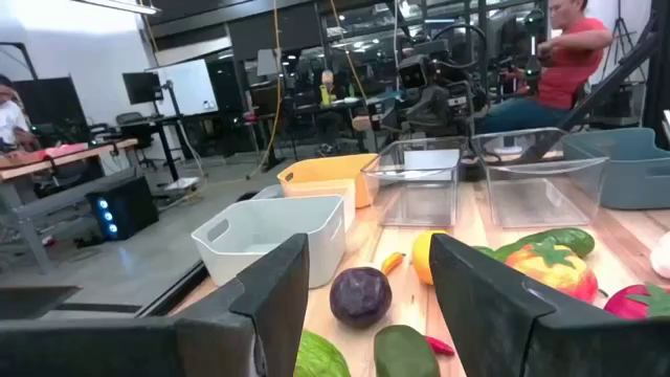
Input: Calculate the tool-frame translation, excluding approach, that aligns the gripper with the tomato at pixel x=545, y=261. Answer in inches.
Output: right by 7.2, down by 4.4
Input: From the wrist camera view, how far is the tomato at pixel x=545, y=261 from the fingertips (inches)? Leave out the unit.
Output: 10.9
